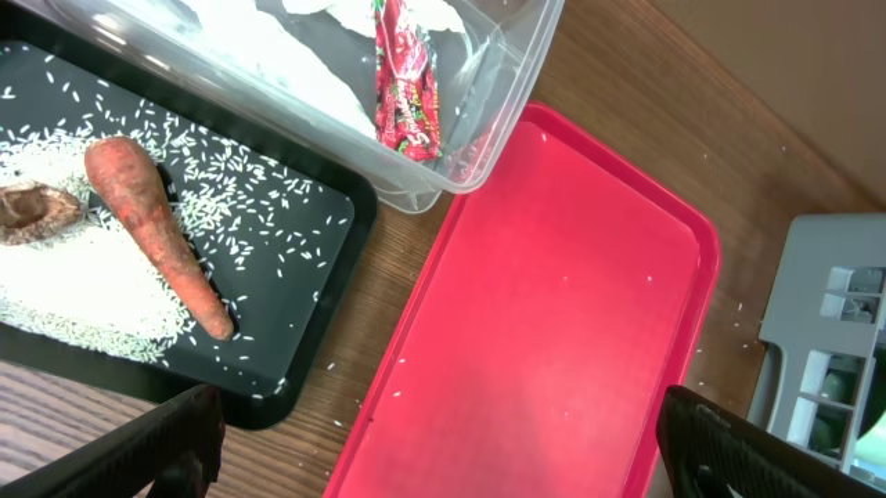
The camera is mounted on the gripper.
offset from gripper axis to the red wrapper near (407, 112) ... left: 28 mm / up: 14 mm
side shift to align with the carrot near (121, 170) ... left: 195 mm
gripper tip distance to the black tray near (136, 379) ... 286 mm
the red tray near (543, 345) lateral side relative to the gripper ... right
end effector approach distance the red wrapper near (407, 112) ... 297 mm
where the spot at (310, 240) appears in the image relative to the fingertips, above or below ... above
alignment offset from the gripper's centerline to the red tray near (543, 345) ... right: 92 mm / down: 187 mm
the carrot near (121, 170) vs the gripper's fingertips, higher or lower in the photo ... higher
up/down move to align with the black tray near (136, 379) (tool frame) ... down: 133 mm
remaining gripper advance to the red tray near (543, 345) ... 262 mm
